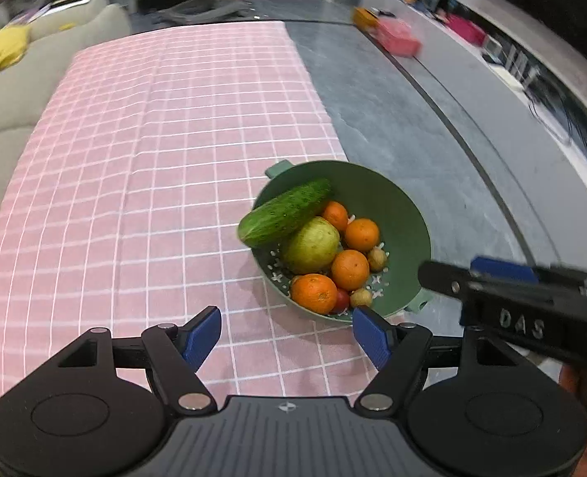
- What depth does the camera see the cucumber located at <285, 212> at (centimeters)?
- 30.5 cm.
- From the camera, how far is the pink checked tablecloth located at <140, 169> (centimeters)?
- 43.2 cm.
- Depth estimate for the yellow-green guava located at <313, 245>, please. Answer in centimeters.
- 33.4 cm.
